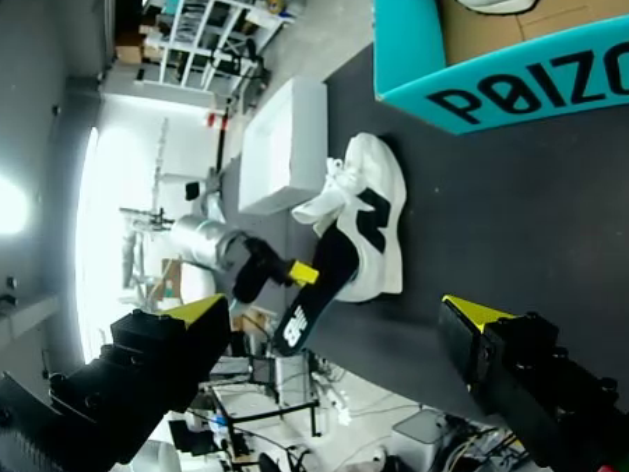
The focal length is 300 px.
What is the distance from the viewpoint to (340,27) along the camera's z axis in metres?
2.004

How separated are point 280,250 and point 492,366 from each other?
839 millimetres

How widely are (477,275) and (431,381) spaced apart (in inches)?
7.52

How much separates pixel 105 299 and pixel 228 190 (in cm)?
385.9

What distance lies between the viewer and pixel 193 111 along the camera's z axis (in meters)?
4.491

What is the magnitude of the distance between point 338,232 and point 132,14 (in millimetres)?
5373

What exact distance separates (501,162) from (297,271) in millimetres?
335

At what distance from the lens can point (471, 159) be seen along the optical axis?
35.6cm

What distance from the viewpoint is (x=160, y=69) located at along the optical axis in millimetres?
4004

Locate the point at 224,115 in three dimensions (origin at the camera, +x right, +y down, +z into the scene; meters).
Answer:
(-1.588, -2.030, 4.633)

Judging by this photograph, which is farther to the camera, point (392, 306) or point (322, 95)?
point (322, 95)

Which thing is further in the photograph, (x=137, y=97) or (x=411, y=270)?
(x=137, y=97)

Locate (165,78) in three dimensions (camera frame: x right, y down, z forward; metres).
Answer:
(-2.621, -2.571, 4.084)

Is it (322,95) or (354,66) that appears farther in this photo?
(322,95)

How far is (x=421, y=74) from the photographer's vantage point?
1.100 feet

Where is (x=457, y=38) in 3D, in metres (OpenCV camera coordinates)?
(0.220, -0.301, 0.343)

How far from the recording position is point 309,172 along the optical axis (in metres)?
0.645

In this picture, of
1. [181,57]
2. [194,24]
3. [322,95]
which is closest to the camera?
[322,95]

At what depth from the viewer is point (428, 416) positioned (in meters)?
1.049

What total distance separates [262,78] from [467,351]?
153.21 inches

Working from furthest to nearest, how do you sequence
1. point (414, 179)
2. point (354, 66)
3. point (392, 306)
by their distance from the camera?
point (354, 66), point (392, 306), point (414, 179)

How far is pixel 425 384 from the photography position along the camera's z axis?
413mm

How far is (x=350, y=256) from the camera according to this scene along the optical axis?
0.443 meters
